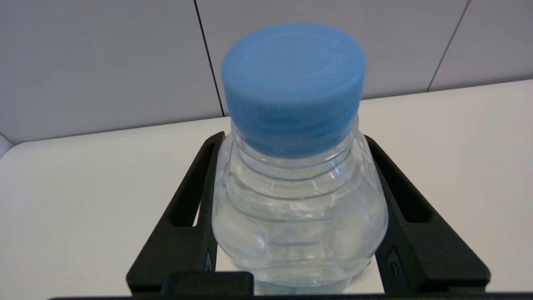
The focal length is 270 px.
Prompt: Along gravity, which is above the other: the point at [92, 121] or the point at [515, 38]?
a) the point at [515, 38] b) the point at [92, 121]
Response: a

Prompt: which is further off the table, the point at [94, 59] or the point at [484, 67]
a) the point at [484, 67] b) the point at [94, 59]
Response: b

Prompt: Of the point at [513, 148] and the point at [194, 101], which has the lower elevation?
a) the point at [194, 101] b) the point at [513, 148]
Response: b

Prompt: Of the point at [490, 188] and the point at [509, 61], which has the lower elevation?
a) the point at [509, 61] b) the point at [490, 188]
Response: b

